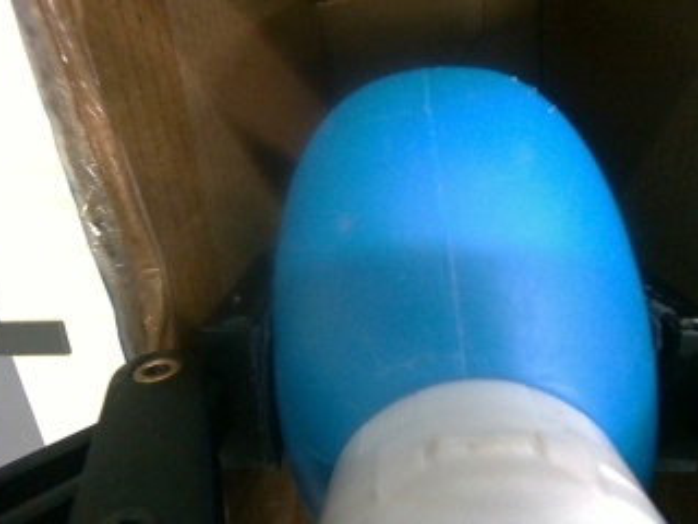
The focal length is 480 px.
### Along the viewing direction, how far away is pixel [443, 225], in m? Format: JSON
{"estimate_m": 0.07}

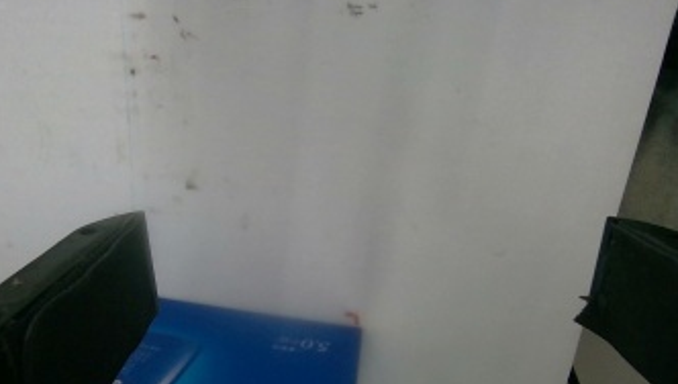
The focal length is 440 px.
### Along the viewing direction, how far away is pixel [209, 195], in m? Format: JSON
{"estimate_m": 0.28}

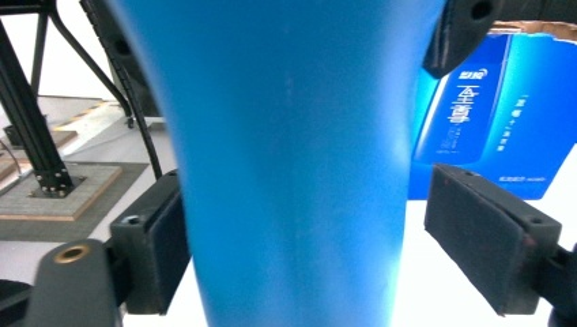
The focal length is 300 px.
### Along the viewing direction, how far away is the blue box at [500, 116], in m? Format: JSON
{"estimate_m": 0.26}

